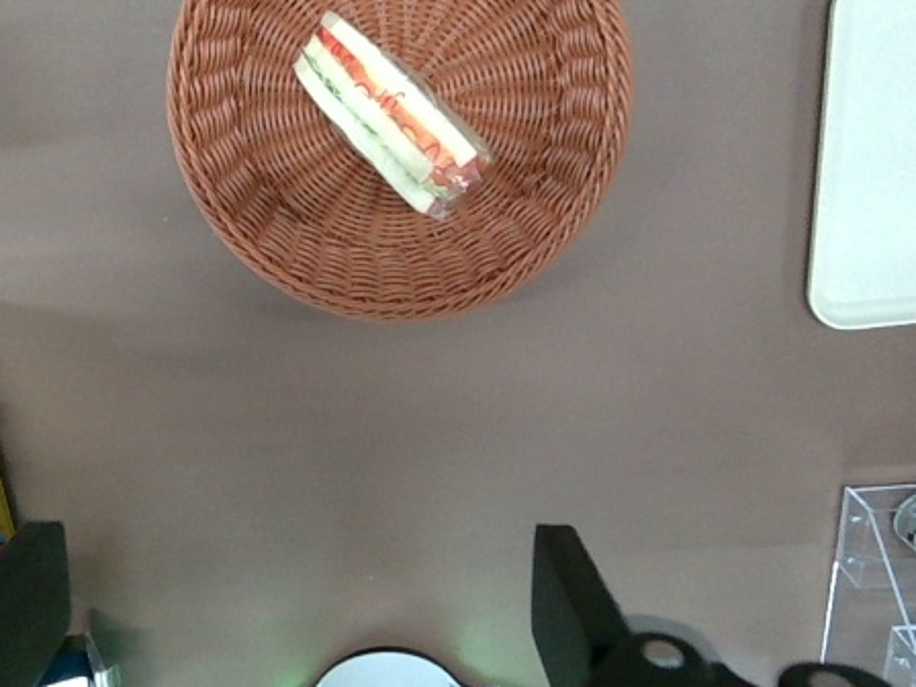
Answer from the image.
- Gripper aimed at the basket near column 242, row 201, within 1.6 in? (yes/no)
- No.
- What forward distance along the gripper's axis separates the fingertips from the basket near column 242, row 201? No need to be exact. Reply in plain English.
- Still 15 in.
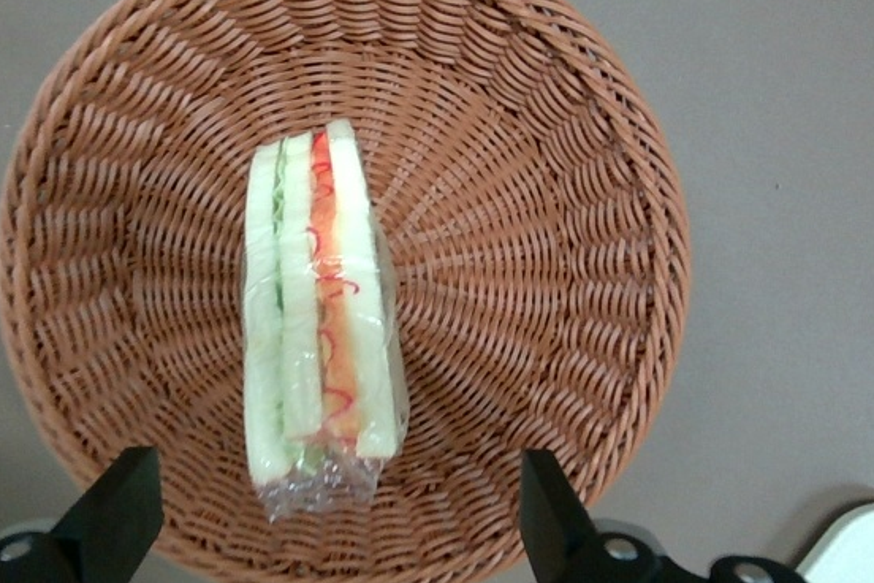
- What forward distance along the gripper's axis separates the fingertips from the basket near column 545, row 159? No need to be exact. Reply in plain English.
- Still 6 in.
